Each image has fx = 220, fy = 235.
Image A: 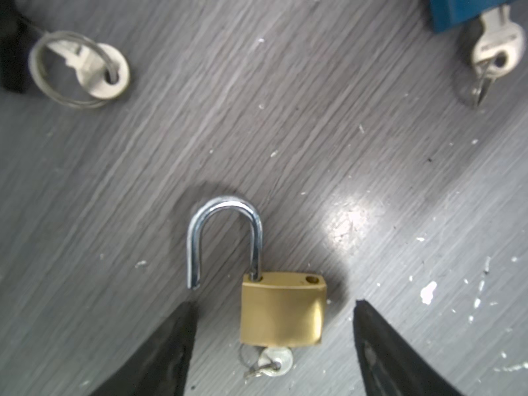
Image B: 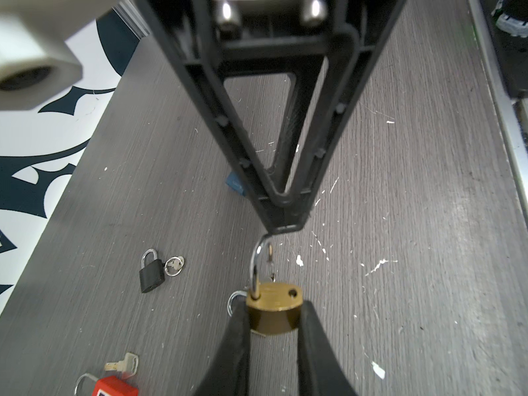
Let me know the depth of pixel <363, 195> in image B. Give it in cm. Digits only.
24.0
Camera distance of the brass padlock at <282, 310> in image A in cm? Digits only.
9.1
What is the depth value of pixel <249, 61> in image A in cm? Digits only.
7.9
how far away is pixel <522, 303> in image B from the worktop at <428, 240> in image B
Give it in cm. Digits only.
7.1
